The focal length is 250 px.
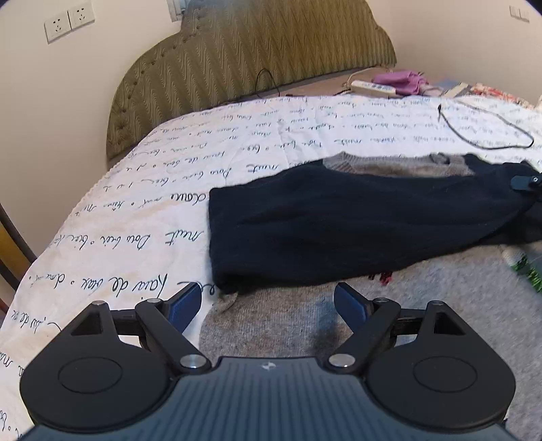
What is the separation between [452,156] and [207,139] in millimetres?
427

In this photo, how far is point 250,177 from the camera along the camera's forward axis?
1.061ft

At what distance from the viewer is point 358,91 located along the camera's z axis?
79.3cm

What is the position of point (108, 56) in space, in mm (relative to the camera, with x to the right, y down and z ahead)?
(-506, -533, 552)

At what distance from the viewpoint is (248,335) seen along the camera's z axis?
6.04 inches

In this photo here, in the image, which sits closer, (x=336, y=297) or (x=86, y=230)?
(x=336, y=297)

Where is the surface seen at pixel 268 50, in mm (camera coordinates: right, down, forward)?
(0, -725, 873)

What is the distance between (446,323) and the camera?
7.5cm

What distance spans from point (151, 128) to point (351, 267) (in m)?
0.79

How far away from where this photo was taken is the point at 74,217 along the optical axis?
30.5cm

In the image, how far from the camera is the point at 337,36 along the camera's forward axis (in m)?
1.07

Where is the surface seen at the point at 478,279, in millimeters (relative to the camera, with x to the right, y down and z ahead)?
(169, 43, 150)

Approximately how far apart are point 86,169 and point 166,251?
67.6 centimetres

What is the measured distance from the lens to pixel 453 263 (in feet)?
0.55

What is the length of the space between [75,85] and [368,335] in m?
0.90

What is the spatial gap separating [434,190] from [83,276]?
1.275 feet

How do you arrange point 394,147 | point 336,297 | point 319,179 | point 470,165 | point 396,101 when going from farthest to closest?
point 396,101 > point 394,147 > point 470,165 > point 319,179 > point 336,297

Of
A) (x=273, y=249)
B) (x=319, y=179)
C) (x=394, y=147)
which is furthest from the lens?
(x=394, y=147)

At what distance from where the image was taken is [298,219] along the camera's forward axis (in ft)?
0.67

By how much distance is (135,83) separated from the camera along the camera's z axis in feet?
2.07

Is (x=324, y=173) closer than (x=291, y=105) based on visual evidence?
Yes

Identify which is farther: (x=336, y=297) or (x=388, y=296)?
(x=388, y=296)

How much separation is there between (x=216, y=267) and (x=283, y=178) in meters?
0.12
